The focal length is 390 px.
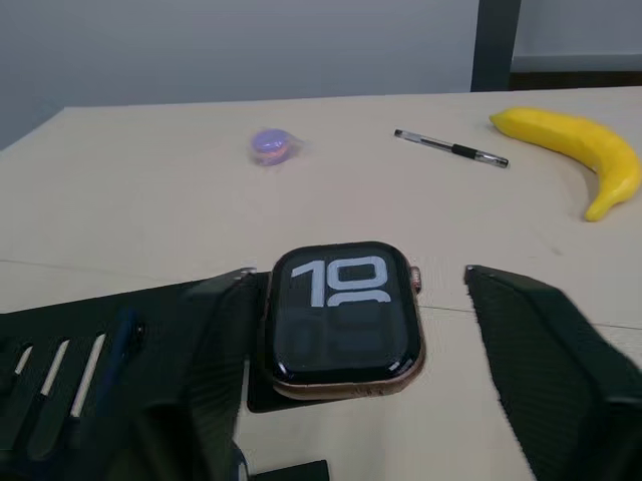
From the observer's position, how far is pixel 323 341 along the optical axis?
0.089 meters

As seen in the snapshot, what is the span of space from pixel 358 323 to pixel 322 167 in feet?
1.255

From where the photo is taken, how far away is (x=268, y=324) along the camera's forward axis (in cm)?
9.5

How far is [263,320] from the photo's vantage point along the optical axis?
0.100 m

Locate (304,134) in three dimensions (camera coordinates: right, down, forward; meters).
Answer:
(-0.024, -0.141, 0.524)

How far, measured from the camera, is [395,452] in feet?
0.716

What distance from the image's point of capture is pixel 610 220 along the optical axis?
34.0 centimetres

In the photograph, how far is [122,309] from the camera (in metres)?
0.093

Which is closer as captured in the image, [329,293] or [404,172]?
[329,293]

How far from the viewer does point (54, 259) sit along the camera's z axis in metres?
0.394

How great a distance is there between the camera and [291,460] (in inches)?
8.85

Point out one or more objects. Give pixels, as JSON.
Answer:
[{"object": "stand", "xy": [285, 400]}]

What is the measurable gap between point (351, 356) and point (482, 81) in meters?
0.766

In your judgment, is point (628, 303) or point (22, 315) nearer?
point (22, 315)

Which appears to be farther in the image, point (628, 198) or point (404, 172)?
point (404, 172)

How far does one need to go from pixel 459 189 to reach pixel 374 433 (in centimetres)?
26.2

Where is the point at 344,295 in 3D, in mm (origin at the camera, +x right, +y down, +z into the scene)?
(5, 14, 97)

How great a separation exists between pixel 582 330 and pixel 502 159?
15.49 inches
